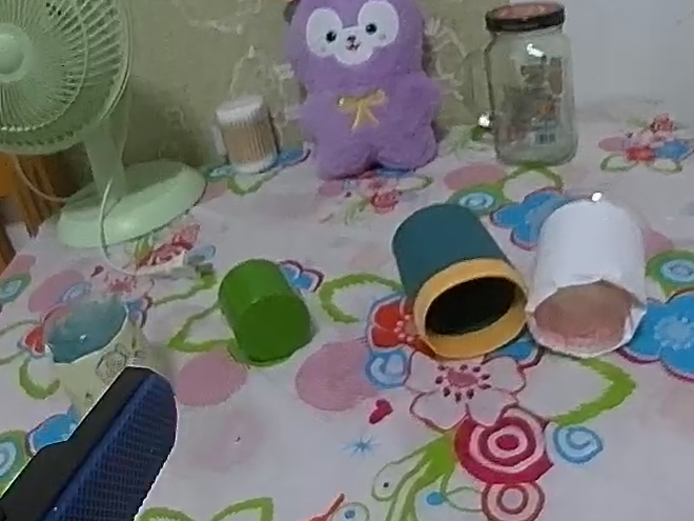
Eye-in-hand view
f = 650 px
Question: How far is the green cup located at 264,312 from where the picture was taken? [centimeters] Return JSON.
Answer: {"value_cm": 37.3}

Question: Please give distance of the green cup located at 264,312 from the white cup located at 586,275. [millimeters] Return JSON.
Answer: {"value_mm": 189}

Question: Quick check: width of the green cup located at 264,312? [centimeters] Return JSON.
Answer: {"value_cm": 4.8}

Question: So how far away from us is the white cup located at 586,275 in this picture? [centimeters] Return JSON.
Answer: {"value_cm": 32.4}

